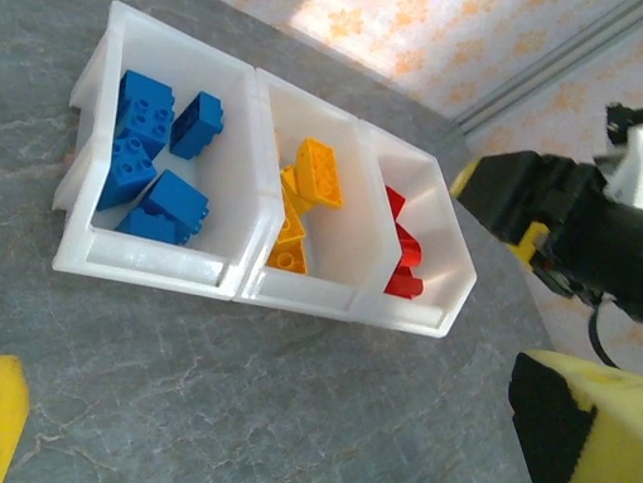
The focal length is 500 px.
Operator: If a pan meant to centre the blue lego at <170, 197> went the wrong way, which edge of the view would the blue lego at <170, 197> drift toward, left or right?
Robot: left
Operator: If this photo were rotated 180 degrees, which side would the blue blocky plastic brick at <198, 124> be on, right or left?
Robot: right
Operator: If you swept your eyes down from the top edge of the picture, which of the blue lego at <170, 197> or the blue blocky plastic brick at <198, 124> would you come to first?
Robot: the blue blocky plastic brick
